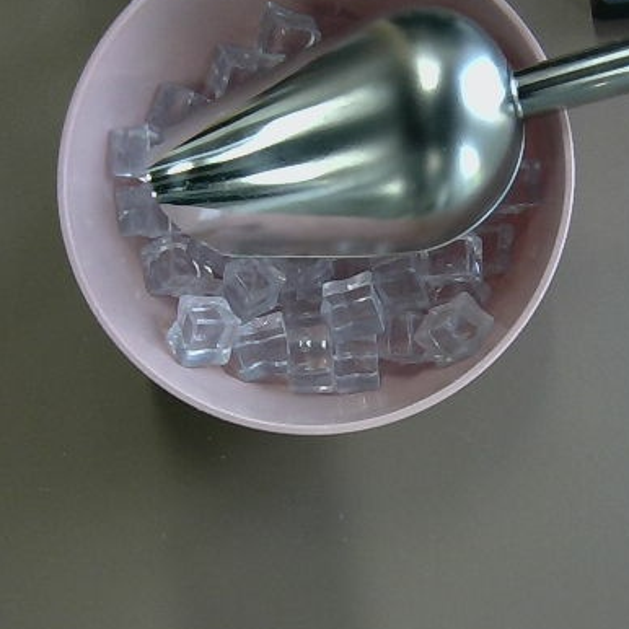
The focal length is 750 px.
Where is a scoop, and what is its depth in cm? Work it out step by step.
Pixel: (380, 142)
Edge pixels: (424, 9), (514, 175)
Size in the image = √((514 - 424)² + (175 - 9)²) = 189 px
Real size ≈ 7.0 cm
Depth = focal length × real size / size in the image = 750 × 7.0 / 189 = 27.8 cm
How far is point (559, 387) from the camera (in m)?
0.382
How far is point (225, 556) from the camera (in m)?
0.383
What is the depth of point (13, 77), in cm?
39.9
